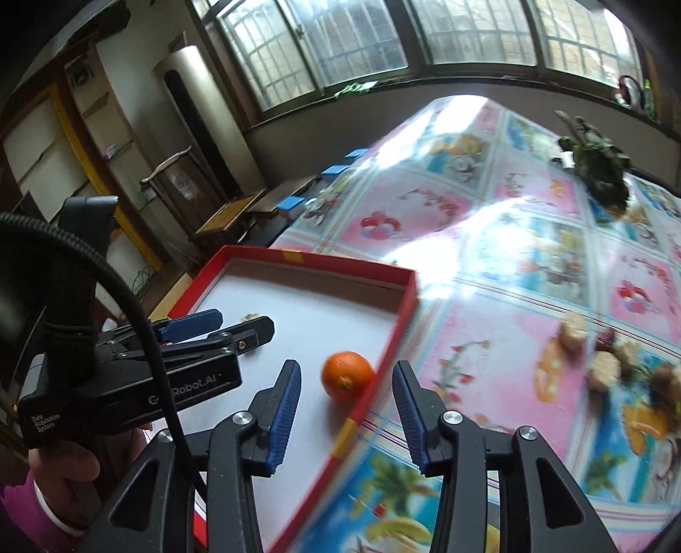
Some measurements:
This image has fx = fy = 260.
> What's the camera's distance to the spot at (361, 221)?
30.6 centimeters, roughly.
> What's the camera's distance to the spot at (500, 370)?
15.9 centimeters, roughly.
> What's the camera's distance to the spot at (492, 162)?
30.1 centimeters, roughly.
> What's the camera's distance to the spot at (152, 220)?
143.3 centimeters, roughly.
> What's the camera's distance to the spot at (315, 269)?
27.0 centimeters, roughly.
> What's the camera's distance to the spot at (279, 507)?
13.8 centimeters, roughly.
